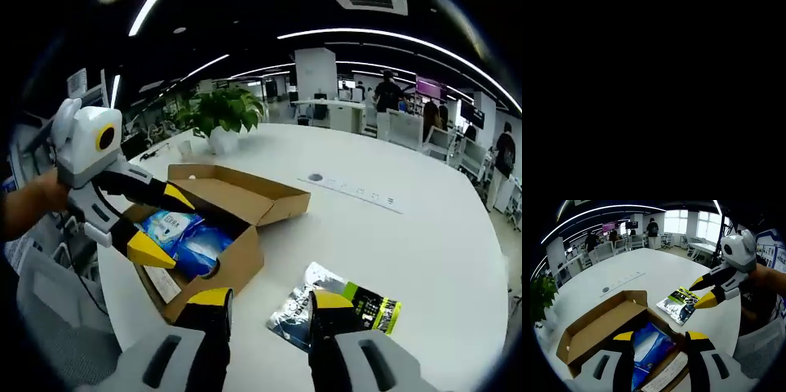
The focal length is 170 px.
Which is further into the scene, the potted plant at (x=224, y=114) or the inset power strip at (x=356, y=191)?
The potted plant
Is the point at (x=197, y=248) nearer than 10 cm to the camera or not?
Nope
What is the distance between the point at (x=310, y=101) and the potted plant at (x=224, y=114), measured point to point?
Around 326.7 cm
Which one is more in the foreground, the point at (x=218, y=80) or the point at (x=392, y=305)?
The point at (x=392, y=305)
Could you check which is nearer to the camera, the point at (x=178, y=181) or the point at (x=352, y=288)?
The point at (x=352, y=288)
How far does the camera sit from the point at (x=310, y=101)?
Around 301.9 cm
